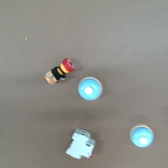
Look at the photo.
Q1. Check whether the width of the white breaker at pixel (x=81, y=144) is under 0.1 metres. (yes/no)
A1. Yes.

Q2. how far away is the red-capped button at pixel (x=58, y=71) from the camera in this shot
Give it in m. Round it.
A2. 0.48 metres.

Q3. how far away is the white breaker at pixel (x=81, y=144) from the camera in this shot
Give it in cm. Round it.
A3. 53 centimetres.

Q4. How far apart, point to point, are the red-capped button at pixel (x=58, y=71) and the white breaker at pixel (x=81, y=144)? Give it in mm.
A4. 211 millimetres.

